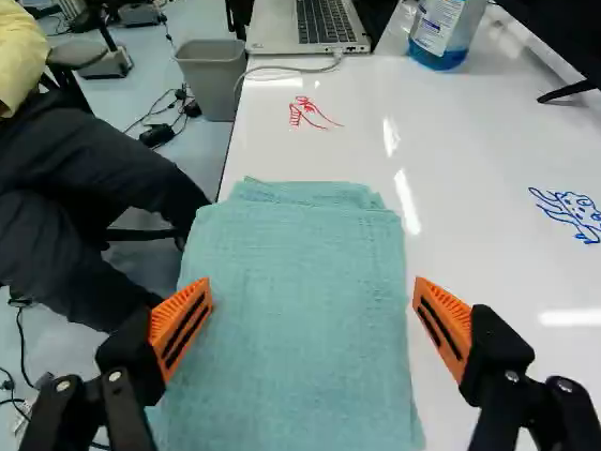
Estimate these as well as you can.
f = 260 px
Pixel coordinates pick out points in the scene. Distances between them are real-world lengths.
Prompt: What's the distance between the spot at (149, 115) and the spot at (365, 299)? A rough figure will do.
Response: It comes to 201 cm.

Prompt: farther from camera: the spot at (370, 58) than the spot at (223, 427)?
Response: yes

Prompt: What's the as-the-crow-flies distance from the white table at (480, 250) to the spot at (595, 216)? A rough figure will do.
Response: About 14 cm, straight-line.

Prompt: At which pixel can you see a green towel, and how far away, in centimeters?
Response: (293, 314), 19 cm

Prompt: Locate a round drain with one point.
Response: There isn't a round drain in this view.

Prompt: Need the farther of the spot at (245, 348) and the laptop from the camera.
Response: The laptop is deeper.

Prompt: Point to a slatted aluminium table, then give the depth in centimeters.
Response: The camera can't see the slatted aluminium table from here.

